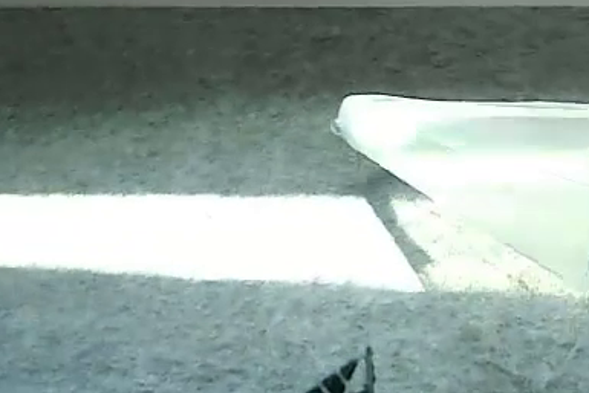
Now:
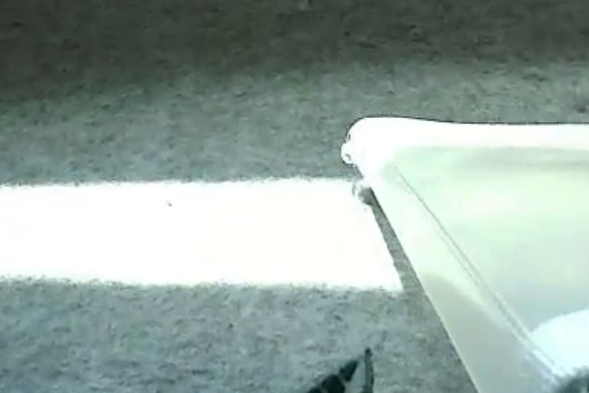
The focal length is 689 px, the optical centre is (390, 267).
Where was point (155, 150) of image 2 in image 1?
[196, 165]
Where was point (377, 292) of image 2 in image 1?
[396, 304]
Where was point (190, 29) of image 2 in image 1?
[228, 51]
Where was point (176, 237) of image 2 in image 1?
[214, 248]
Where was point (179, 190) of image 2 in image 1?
[218, 203]
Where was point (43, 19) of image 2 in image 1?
[92, 37]
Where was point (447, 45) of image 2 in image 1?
[467, 72]
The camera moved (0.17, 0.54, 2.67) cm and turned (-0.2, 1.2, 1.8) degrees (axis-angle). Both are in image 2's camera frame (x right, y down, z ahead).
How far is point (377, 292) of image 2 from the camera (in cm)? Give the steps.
Same point in image 1: (396, 304)
Lens distortion: small
Without the rotation = (396, 304) rotated by (0.2, -1.2, -1.8) degrees = (383, 302)
Disparity in y = 302 − 292 = 10 px
Pixels from centre = 302 − 267 = 35 px
Depth = (focal length × move down − pixels from centre × move ahead) ÷ disparity = (689 × 0.54 − 35 × 2.67) ÷ 10 = (372.06 − 93.45) ÷ 10 = 278.61 ÷ 10 = 27.9 cm
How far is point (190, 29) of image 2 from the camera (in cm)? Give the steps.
Same point in image 1: (228, 51)
Lens distortion: small
Without the rotation = (228, 51) rotated by (0.2, -1.2, -1.8) degrees = (206, 53)
Disparity in y = 53 − 29 = 24 px
Pixels from centre = 53 − 267 = -214 px
Depth = (focal length × move down − pixels from centre × move ahead) ÷ disparity = (689 × 0.54 − (-214) × 2.67) ÷ 24 = (372.06 − (-571.38)) ÷ 24 = 943.44 ÷ 24 = 39.3 cm
